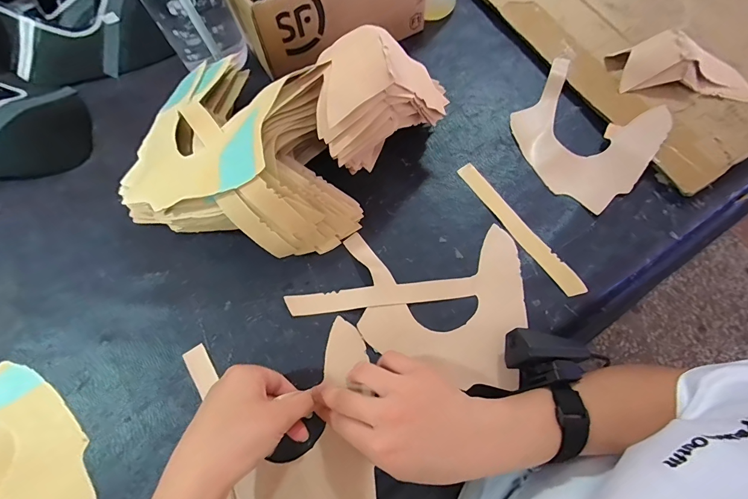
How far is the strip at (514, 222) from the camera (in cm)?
37.3
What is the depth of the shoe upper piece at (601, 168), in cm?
40.3
